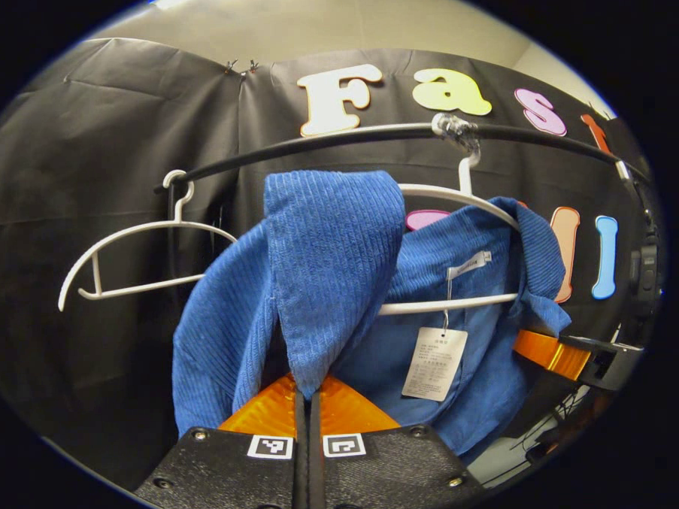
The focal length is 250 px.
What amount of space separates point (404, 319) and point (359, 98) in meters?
0.703

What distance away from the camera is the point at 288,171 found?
610 mm

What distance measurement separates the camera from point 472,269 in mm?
186

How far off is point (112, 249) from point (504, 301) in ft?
1.930

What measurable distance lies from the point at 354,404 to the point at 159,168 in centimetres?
60.1

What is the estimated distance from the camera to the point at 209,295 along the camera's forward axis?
0.108 m

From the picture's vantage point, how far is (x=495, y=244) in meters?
0.184

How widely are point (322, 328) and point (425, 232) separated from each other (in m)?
0.145

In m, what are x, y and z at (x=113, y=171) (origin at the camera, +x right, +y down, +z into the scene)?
(-0.446, -0.206, 0.293)

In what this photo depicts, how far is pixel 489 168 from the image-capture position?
473 mm

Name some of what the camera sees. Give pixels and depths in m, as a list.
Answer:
- blue garment (337,289): 0.102 m

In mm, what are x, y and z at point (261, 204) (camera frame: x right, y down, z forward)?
(-208, -155, 611)

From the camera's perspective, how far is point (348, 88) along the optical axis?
58.3 centimetres

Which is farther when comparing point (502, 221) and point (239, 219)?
point (239, 219)

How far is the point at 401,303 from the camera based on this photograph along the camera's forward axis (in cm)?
17.5

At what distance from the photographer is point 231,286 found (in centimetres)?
11.2

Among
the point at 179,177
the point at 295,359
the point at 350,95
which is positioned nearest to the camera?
the point at 295,359

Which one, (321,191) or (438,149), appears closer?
(321,191)
